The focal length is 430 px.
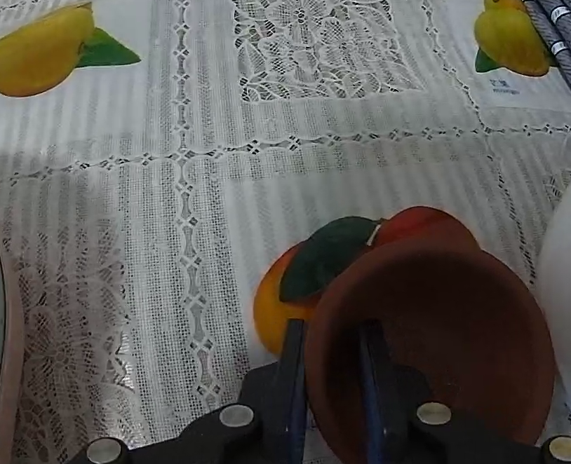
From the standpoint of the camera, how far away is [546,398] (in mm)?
99

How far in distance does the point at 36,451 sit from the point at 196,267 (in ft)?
0.27

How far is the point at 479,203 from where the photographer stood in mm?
156

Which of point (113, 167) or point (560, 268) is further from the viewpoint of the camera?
point (113, 167)

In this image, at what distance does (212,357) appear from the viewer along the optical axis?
12.6 centimetres

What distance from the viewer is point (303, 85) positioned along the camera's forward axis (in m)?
0.17

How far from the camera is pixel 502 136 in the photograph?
0.17 meters

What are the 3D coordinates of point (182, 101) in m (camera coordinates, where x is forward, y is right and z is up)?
(0.162, -0.042, 0.051)

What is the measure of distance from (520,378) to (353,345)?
5.1 centimetres

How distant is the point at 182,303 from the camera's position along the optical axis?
0.13m

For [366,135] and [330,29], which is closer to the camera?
[366,135]

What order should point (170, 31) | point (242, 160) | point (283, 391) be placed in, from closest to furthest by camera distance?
point (283, 391)
point (242, 160)
point (170, 31)

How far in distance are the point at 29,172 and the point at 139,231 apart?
0.06 m

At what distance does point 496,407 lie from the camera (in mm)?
113

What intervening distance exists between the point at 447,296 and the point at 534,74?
15.5 cm

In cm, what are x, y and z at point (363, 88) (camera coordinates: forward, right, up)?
(17.3, 3.2, 6.1)

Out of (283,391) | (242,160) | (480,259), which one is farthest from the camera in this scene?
(242,160)

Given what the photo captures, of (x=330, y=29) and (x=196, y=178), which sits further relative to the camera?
(x=330, y=29)

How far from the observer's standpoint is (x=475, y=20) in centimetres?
20.1

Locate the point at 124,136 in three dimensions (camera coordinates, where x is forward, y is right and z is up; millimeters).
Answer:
(153, -62, 36)

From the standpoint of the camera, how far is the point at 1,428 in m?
0.09

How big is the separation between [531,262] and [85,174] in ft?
0.56
